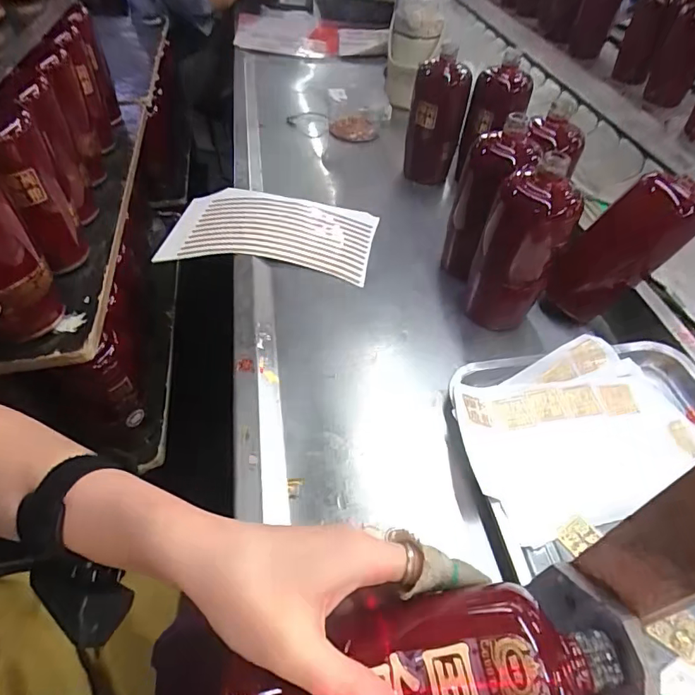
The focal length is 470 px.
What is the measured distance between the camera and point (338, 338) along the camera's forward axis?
0.521m

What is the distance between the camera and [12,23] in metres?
0.458

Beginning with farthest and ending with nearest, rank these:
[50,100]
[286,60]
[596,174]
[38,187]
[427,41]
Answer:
[286,60] > [427,41] > [596,174] > [50,100] > [38,187]

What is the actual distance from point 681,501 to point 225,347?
52.7 cm

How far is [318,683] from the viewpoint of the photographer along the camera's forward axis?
0.649 ft

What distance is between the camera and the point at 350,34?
1351 millimetres

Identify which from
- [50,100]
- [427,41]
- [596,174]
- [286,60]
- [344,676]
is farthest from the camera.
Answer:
[286,60]

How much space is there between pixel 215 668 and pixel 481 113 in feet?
2.378

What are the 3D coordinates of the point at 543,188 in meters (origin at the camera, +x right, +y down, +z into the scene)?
(0.188, -0.152, 0.452)

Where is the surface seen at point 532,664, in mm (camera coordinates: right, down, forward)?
(80, 137, 205)

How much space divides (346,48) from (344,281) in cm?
100.0

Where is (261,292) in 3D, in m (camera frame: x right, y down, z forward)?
(-0.101, -0.065, 0.557)

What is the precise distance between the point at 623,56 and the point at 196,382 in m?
1.214

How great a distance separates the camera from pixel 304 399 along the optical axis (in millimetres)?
463

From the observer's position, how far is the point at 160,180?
3.266ft

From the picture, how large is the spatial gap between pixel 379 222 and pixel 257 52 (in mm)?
732

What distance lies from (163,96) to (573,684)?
1.163 metres

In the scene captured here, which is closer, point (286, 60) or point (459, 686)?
point (459, 686)

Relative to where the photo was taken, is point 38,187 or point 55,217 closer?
point 38,187

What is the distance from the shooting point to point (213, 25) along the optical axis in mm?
1083

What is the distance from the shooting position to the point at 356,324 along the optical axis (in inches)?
21.08

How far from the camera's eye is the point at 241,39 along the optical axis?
1.195m

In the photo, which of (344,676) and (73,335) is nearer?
(344,676)
